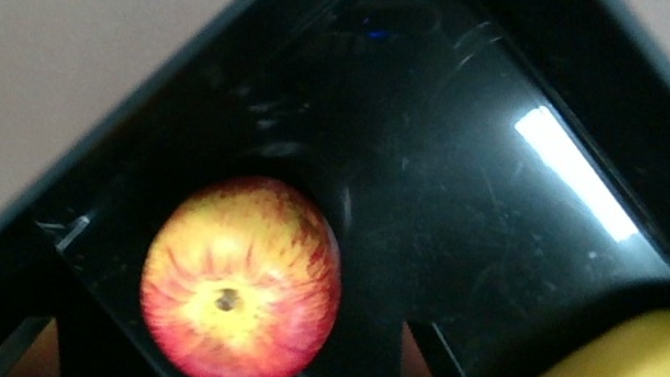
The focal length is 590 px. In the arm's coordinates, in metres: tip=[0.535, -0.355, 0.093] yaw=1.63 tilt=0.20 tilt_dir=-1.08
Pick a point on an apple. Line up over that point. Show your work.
Apple: at (239, 305)
Where the gripper would land: (253, 302)
Error right in the picture ≈ -0.004 m
Error up in the picture ≈ -0.001 m
Picture right, in the arm's axes = (cos(yaw), sin(yaw)) = (cos(1.63), sin(1.63)) = (-0.059, 0.998)
Picture up, in the arm's axes = (-sin(yaw), cos(yaw)) = (-0.998, -0.059)
Move = error right · picture right + error up · picture up = -0.004 · (-0.059, 0.998) + (-0.001) · (-0.998, -0.059) = (0.001, -0.004) m
New position = tip + move = (0.535, -0.355) + (0.001, -0.004) = (0.536, -0.359) m
Length of the move = √(0.001² + (-0.004)²) = 0.004 m
Lined up to begin with (within 0.02 m)? 0.004 < 0.02, so yes
